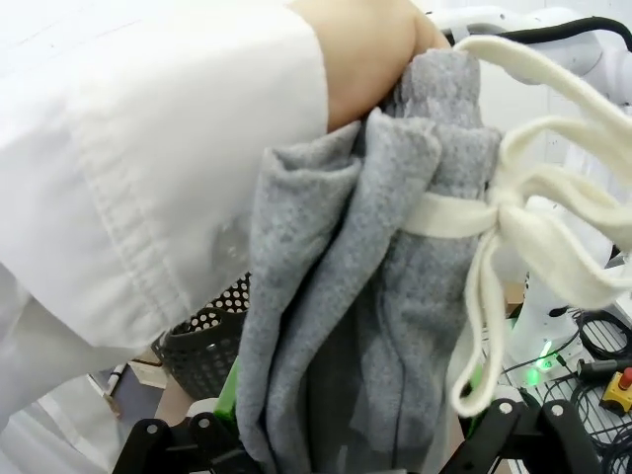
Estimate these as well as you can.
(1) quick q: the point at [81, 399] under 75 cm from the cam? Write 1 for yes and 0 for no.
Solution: 1
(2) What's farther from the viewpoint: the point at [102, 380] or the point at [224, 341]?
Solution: point at [102, 380]
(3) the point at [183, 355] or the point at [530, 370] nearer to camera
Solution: point at [183, 355]
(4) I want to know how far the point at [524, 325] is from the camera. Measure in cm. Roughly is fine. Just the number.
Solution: 71
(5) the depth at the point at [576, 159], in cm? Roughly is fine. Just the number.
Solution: 55
